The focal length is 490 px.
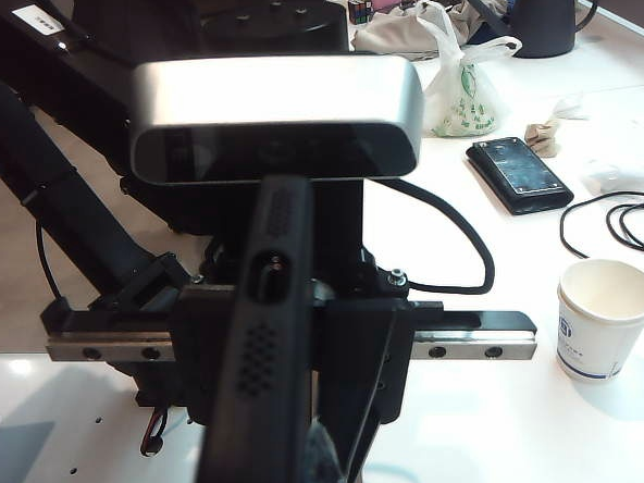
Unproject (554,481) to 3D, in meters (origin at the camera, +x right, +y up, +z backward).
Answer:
(0.177, -0.183, -0.378)

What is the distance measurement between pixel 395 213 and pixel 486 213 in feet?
0.400

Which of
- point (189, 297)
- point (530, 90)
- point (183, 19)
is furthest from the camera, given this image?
point (183, 19)

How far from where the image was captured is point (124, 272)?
39.9 cm

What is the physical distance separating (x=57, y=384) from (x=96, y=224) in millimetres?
233

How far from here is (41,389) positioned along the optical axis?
52.4cm

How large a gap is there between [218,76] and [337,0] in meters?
1.837

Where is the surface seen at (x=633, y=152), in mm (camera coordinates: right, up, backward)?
(462, 131, -730)

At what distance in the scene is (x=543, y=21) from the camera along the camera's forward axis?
105.8 cm

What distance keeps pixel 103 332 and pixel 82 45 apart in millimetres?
199

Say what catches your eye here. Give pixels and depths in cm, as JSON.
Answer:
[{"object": "black phone", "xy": [520, 174], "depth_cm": 68.6}]

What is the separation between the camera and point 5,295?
1989 millimetres

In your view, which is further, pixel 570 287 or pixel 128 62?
pixel 570 287

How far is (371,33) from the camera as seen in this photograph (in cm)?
122.3

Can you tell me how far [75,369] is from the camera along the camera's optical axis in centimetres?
54.0

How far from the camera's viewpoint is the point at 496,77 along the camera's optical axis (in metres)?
1.039

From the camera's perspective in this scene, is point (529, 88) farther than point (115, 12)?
No

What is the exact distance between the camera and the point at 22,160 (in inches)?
14.32
